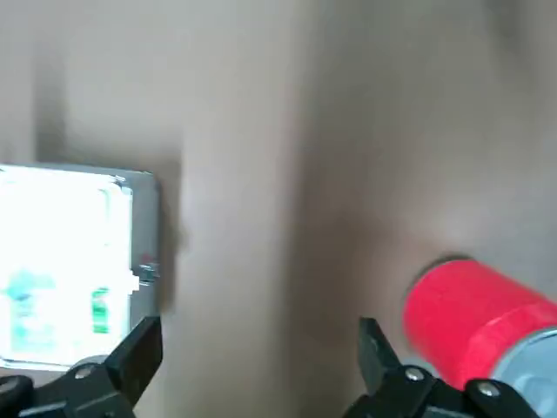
Determine the axial distance between the fingertips and the can at <474, 322>. (in millimetres) About 243 millimeters.
Sideways, where's the can at <474, 322> compared to the fingertips (millimetres)? Right 241 millimeters.
The can at <474, 322>: does the gripper go up or down in its camera picture to point straight at it? Down.
